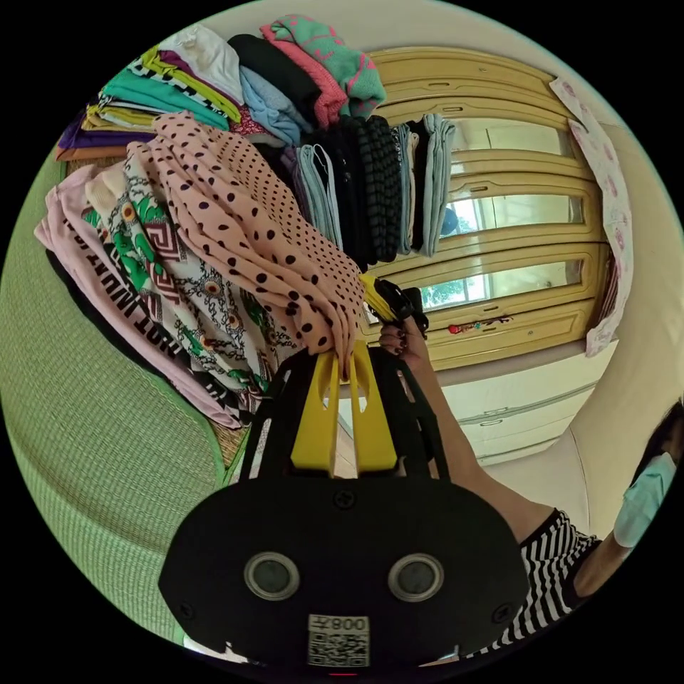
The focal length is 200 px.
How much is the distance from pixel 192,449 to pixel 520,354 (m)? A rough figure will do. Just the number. 1.57
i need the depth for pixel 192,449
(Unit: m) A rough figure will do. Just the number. 0.19
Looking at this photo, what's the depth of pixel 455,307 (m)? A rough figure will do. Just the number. 0.90
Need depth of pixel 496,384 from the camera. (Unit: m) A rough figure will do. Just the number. 1.17
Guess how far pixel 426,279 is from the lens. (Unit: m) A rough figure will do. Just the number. 0.84
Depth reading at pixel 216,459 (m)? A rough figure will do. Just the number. 0.22
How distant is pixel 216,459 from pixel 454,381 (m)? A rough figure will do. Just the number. 1.33
